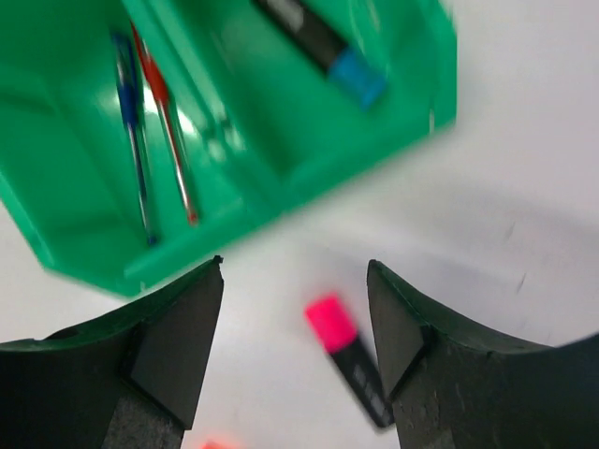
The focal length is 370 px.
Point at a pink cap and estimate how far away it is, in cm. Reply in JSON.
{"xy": [333, 326], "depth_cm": 25.0}
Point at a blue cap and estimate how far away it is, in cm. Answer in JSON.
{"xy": [350, 70], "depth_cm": 23.1}
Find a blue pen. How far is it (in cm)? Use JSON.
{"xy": [127, 84], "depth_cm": 24.6}
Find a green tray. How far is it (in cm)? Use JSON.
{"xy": [275, 136], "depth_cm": 25.2}
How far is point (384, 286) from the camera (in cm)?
11.4
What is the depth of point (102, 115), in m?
0.258
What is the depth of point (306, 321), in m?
0.267
